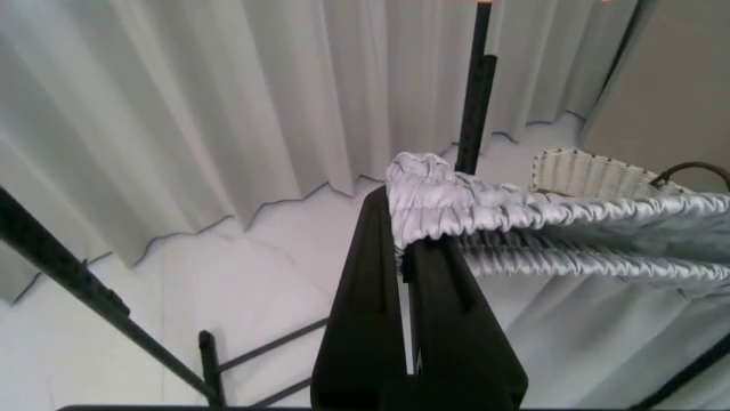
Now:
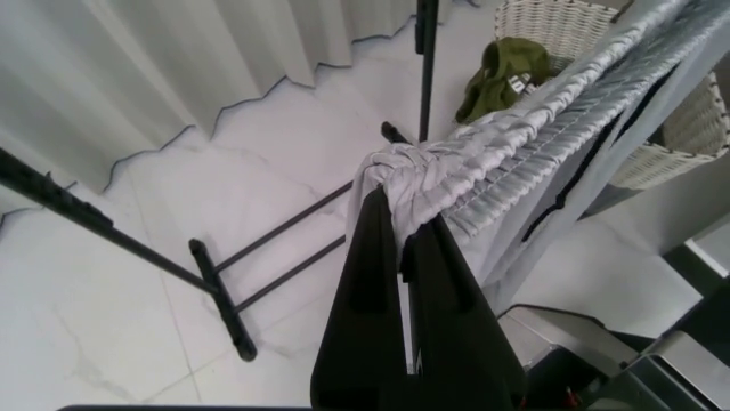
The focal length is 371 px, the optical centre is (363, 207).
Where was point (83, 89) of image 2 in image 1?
[145, 172]
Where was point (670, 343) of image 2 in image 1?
out of view
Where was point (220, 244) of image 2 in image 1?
[230, 341]
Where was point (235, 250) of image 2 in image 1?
[245, 350]
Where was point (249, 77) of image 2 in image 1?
[293, 179]
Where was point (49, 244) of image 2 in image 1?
[68, 310]
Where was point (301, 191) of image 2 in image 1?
[322, 298]
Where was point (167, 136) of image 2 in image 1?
[206, 222]
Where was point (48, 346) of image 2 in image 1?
out of view
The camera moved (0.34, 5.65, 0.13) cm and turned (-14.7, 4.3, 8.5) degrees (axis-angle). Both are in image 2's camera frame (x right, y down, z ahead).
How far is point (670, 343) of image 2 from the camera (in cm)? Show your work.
Match in image 1: out of view, so can't triangulate
Depth by eye ≈ 47.1 cm
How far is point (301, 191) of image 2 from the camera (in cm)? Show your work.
Match in image 1: (322, 298)
Lens distortion: small
Corrected for the turn = (322, 298) rotated by (14.7, -4.3, -8.5) degrees = (302, 209)
Parallax in y = 209 - 191 = 18 px
Pixels from centre = 209 - 207 = 2 px
Depth = (focal length * move down - pixels from centre * move ahead) / parallax = (371 * 5.65 - 2 * 0.13) / 18 = (2096.15 - 0.26) / 18 = 2095.89 / 18 = 116.4 cm
